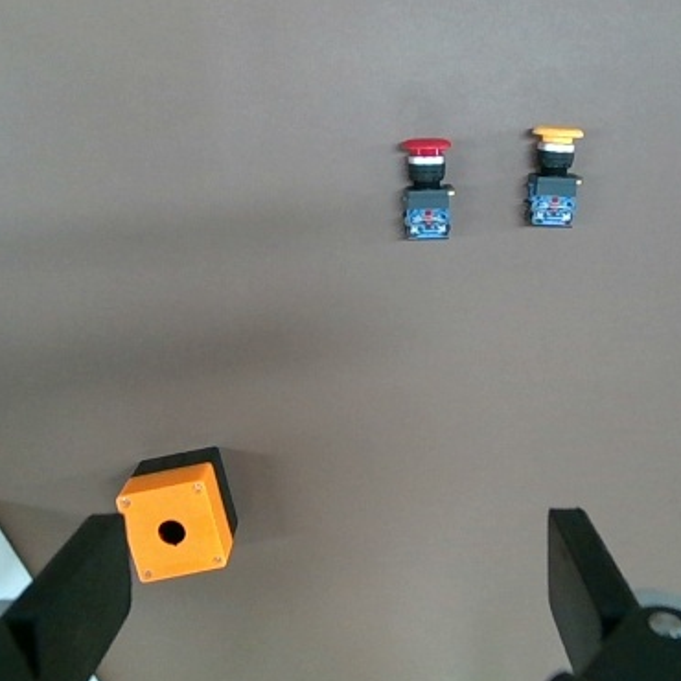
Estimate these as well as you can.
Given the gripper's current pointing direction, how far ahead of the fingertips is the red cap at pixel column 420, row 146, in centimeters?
40 cm
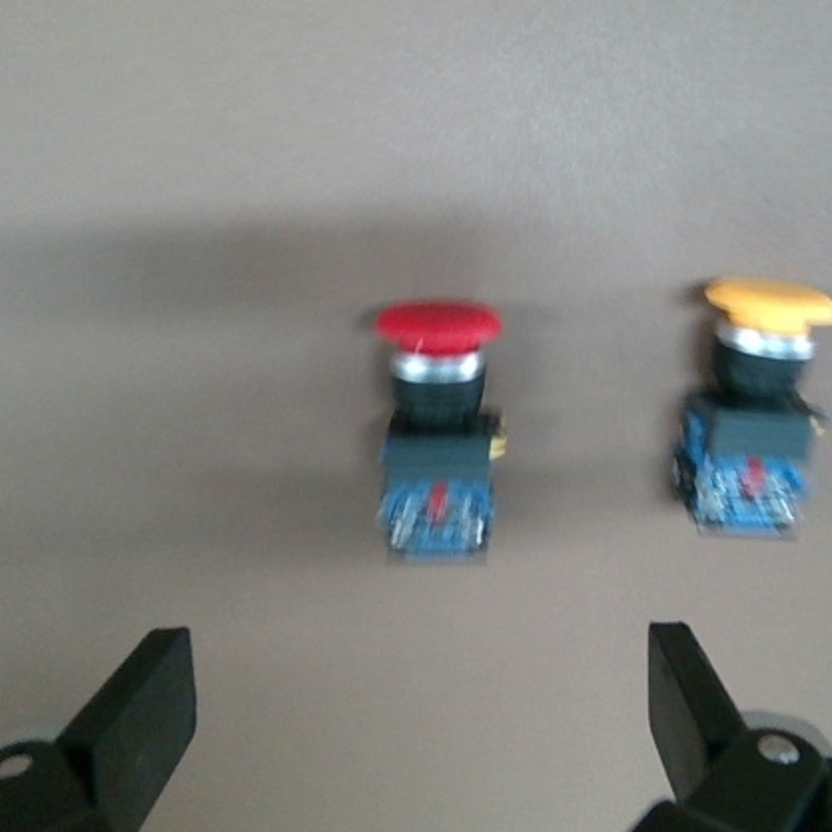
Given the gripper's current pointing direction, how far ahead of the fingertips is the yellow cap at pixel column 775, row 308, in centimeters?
7 cm
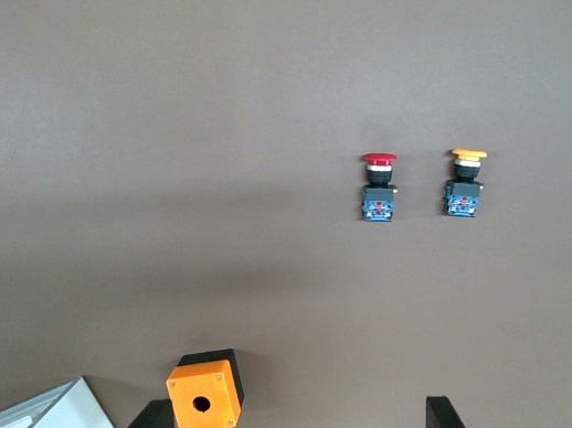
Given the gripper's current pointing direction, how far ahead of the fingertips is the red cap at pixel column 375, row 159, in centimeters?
34 cm
